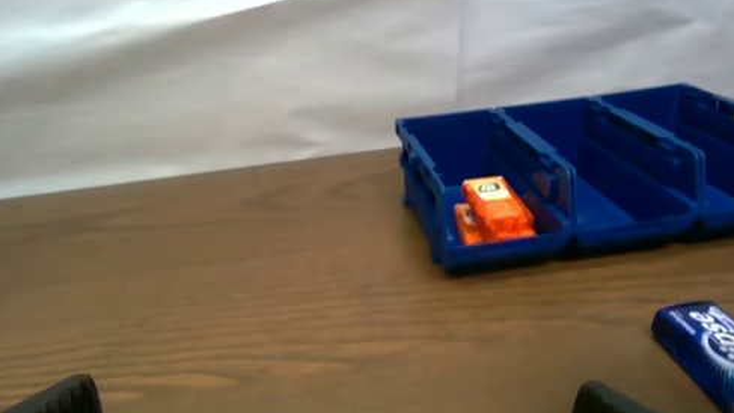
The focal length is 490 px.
Question: With respect to the gripper, is the blue tray at pixel (433, 196) located on the left or on the right?
Answer: right

Question: gripper pushed 70 centimetres where it points... still short of the blue tray at pixel (433, 196)?
Answer: no

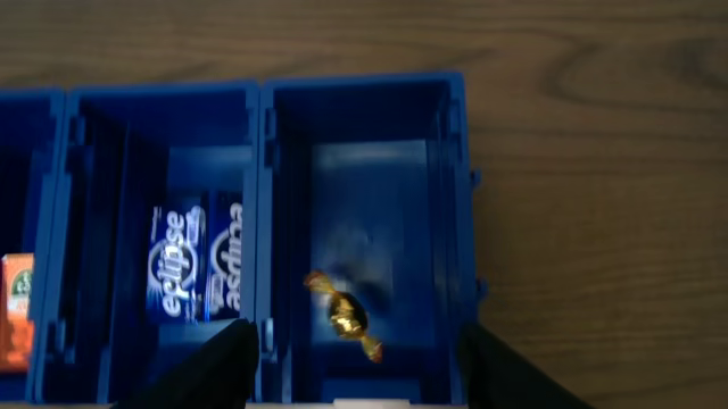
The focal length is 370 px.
Question: With respect to the gripper, is the gold candy at pixel (346, 315) located on the left or on the right?
Answer: left

Question: gripper pushed 17 centimetres where it points... still short of the gold candy at pixel (346, 315)?
Answer: no

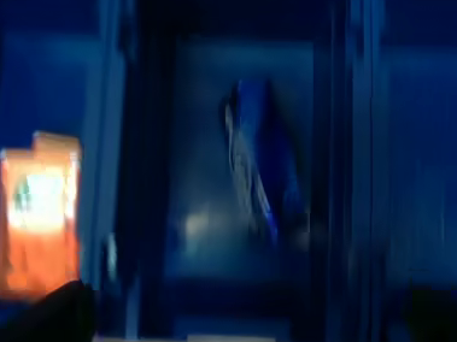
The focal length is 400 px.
Question: gripper pushed 4 centimetres where it points... still short of the blue pack at pixel (264, 171)?
Answer: yes

